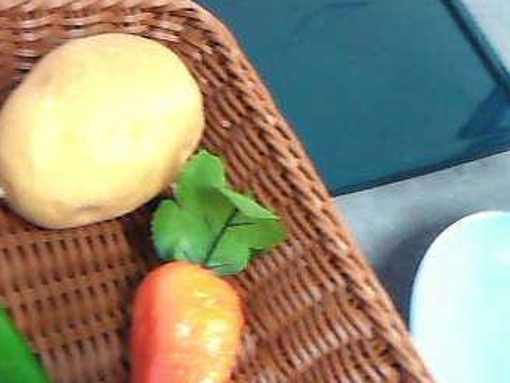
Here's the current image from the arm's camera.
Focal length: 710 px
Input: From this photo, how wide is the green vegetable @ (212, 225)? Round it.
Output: Approx. 4 centimetres
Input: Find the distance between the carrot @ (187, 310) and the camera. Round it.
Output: Approx. 27 centimetres
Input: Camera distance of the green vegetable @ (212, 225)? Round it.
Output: Approx. 28 centimetres
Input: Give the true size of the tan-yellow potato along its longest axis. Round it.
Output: Approx. 9 centimetres
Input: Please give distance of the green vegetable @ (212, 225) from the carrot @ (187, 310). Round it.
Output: Approx. 4 centimetres
